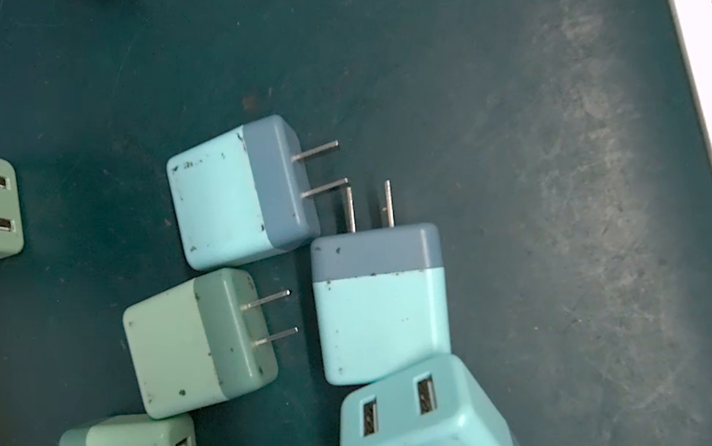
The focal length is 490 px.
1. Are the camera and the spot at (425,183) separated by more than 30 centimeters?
no
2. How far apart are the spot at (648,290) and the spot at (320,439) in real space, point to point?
Around 11.9 centimeters, point to point.
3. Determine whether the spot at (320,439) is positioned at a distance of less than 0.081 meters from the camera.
no
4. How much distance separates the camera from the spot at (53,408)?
Looks like 19.1 centimeters.
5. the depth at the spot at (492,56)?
About 18.3 centimeters.
